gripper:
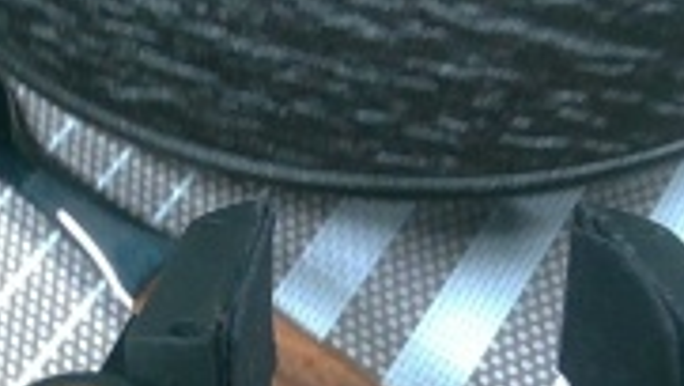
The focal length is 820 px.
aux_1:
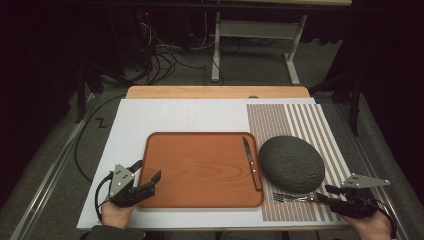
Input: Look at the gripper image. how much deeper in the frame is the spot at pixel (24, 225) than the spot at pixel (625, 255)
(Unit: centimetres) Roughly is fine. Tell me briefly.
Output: It's 6 centimetres farther away.
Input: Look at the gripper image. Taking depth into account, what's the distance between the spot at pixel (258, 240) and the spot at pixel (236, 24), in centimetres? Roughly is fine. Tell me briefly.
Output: They're about 6 centimetres apart.
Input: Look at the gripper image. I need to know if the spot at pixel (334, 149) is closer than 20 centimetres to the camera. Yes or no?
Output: Yes.
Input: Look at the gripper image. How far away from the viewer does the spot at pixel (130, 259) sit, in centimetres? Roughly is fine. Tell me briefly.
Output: Close to 14 centimetres.
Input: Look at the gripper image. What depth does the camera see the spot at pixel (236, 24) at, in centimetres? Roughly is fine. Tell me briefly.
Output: I'd say 14 centimetres.
